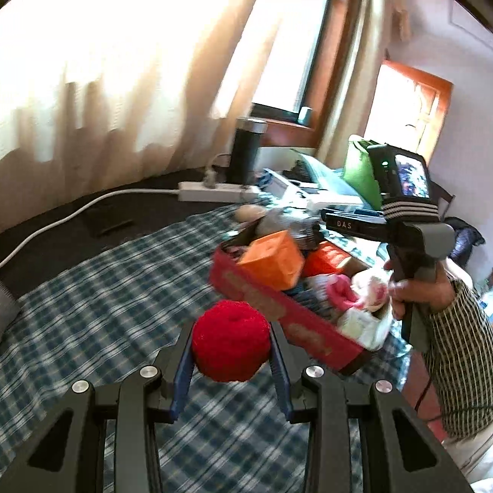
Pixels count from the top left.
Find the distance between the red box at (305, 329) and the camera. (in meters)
0.250 meters.

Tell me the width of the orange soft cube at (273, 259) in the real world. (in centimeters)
7.6 centimeters.

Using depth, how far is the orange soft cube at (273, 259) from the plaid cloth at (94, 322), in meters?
0.224 meters.

